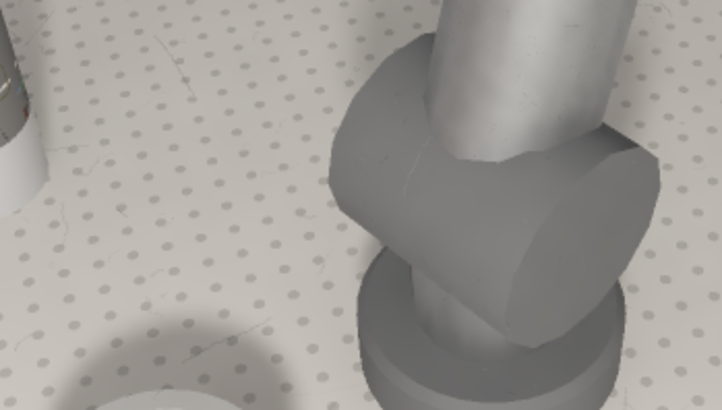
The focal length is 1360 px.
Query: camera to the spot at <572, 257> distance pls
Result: 477 mm.
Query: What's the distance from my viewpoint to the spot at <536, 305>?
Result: 478 mm.
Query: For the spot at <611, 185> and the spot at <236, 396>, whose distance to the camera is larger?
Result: The spot at <236, 396>.
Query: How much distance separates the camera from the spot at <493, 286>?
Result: 462 mm.
